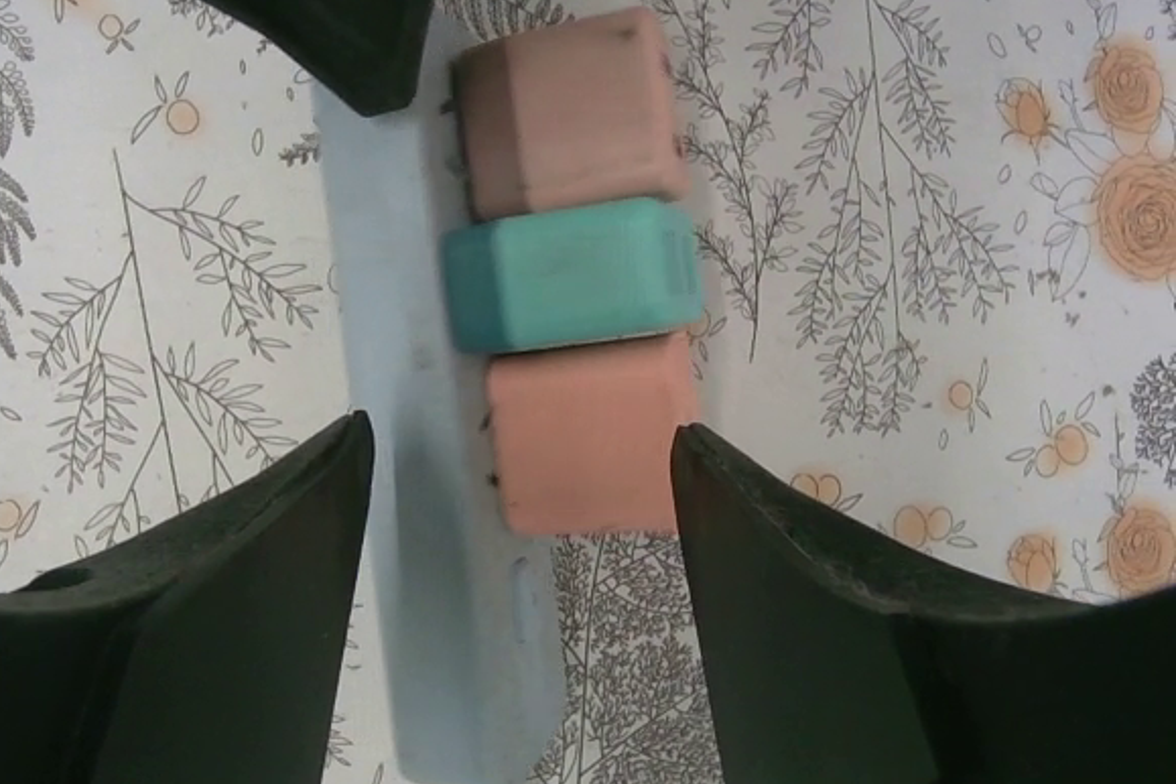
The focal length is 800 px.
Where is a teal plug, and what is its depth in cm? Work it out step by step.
Position in the image: (600, 273)
Opposite edges: (561, 209), (581, 343)
Size in pixels = sqrt((581 - 561)**2 + (343 - 209)**2) = 135 px
Physical size ~ 2.7 cm
Depth = focal length * physical size / size in pixels = 800 * 2.7 / 135 = 16.0 cm
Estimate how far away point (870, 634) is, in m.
0.06
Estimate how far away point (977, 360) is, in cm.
24.3
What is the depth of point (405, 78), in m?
0.15
